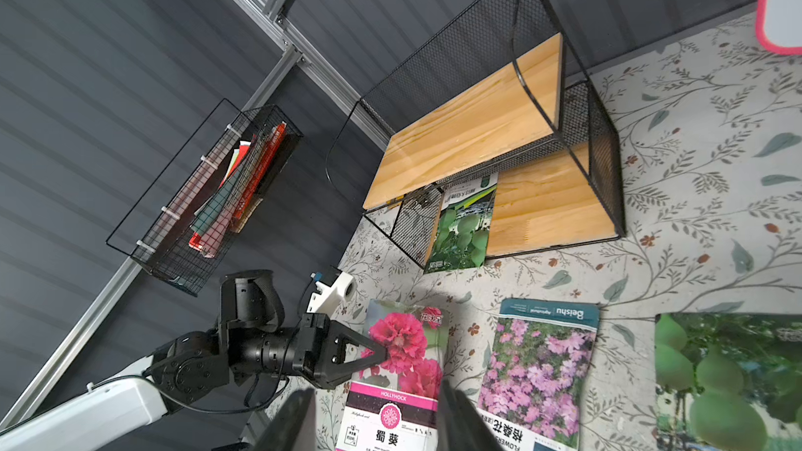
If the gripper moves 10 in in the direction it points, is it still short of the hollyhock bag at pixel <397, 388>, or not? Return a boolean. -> false
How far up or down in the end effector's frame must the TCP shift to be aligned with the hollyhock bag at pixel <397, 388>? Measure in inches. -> 9.9 down
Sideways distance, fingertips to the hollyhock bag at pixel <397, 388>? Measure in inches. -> 0.7 right
